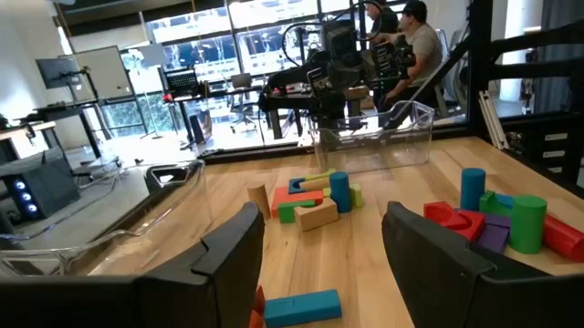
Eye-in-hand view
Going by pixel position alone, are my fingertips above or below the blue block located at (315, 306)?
above
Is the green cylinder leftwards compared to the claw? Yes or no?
no
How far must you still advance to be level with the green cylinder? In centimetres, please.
17.2
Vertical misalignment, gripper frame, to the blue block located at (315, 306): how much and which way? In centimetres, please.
16.1 down
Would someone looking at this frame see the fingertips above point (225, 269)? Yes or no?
yes
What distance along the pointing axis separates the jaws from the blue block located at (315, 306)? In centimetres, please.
11.7
